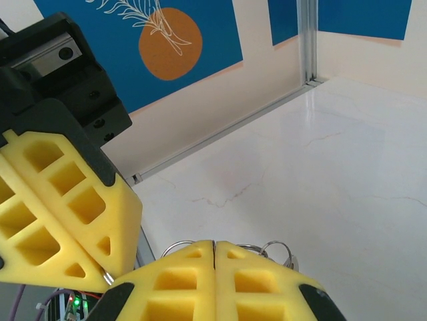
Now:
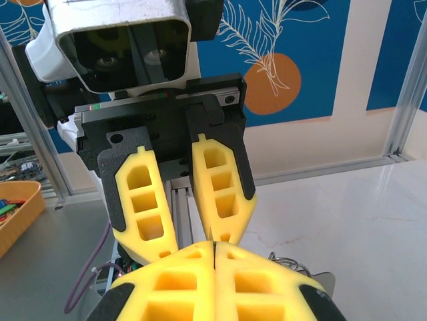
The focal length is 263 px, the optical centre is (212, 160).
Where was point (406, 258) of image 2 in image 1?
[343, 168]
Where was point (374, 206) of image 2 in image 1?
[305, 132]
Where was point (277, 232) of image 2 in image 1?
[225, 189]
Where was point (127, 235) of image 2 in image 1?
moved
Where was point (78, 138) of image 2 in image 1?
moved
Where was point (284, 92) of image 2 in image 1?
[188, 49]
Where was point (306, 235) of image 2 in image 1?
[252, 181]
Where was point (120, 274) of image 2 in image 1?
[70, 297]
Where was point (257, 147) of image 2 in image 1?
[181, 115]
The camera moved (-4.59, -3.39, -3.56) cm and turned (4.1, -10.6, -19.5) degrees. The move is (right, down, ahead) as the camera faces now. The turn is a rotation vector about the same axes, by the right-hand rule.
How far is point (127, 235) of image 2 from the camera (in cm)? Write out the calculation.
Same point in image 1: it moved, so can't triangulate
Depth ~ 11.4 cm
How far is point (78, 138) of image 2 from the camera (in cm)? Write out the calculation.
Same point in image 1: it moved, so can't triangulate
Depth ~ 14.5 cm
